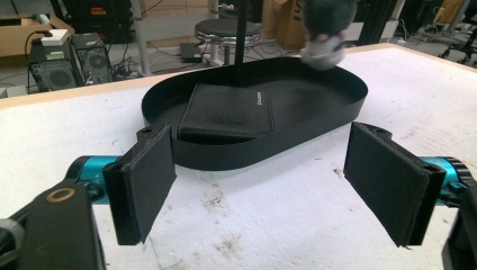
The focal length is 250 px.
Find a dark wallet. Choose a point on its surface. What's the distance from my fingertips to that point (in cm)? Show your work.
Where the fingertips would meet: pixel (259, 151), depth: about 11.4 cm
Dark wallet: pixel (227, 117), depth: about 26.3 cm
Ahead = object depth - fingertip depth = 26.3 - 11.4 = 14.9 cm
Right of the fingertips: about -2.1 cm
Down from the fingertips: about -2.6 cm
Straight-line distance = sqrt(ahead^2 + right^2 + down^2) = sqrt(14.9^2 + (-2.1)^2 + (-2.6)^2) = 15.3 cm
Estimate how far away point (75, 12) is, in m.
2.037
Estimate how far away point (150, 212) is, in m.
0.080
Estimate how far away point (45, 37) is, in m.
1.212
